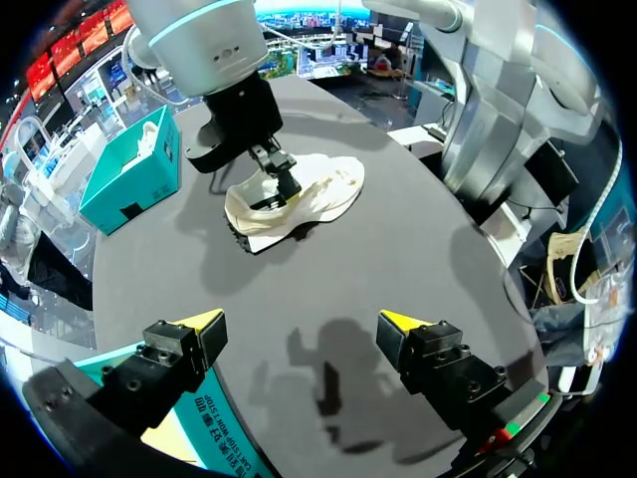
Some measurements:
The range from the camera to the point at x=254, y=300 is 13 in.
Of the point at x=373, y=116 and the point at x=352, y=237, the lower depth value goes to the point at x=352, y=237.
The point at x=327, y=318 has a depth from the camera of 12 in.
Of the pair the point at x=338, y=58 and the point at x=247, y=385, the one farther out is the point at x=338, y=58.
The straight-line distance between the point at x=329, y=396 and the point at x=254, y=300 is 8 in.
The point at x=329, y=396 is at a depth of 10 in.
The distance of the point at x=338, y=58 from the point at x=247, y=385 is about 133 in.
